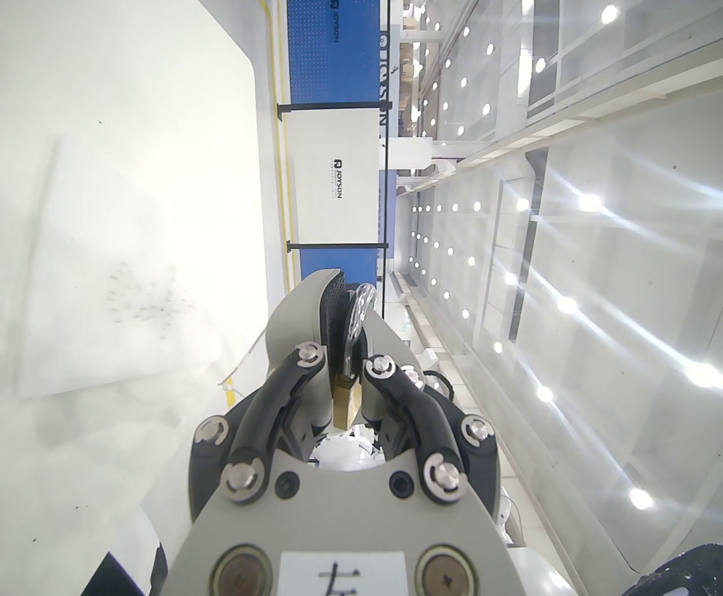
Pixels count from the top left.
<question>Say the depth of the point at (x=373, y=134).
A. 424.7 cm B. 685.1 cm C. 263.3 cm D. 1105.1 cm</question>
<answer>C. 263.3 cm</answer>
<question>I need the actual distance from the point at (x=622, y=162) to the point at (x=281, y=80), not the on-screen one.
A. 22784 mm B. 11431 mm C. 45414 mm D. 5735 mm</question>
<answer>D. 5735 mm</answer>
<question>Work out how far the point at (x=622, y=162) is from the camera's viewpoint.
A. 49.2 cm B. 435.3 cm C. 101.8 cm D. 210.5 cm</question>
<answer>B. 435.3 cm</answer>
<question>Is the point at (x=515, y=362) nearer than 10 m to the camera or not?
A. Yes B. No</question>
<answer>A. Yes</answer>
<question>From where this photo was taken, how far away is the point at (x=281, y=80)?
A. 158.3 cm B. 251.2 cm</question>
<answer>B. 251.2 cm</answer>
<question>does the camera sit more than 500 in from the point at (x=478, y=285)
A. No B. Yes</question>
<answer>A. No</answer>
